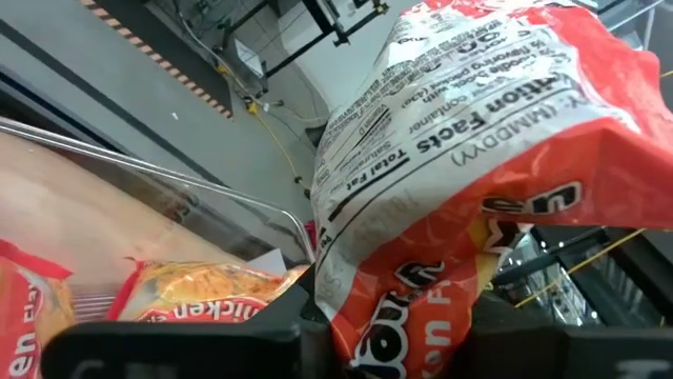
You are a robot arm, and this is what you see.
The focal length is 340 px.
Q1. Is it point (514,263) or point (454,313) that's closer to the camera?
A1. Point (454,313)

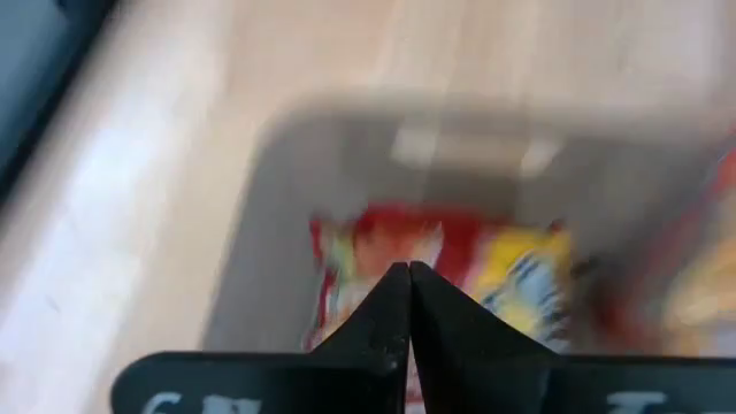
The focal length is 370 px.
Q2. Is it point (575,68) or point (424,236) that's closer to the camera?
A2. Point (424,236)

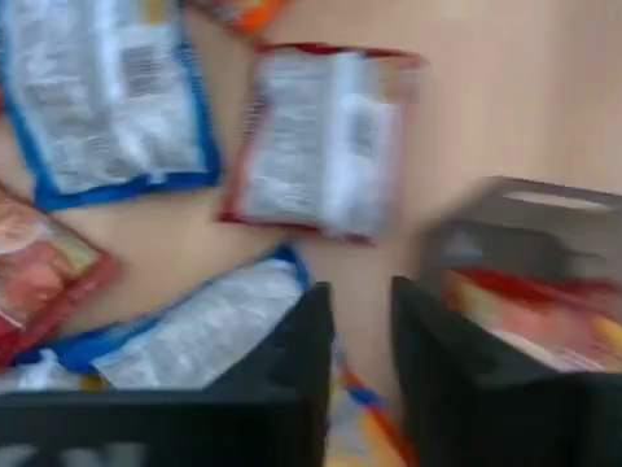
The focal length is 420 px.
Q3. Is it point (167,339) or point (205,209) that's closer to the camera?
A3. Point (167,339)

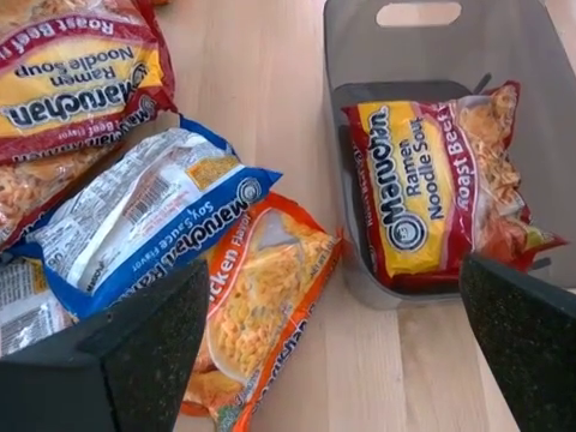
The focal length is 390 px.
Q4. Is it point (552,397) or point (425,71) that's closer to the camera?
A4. Point (552,397)

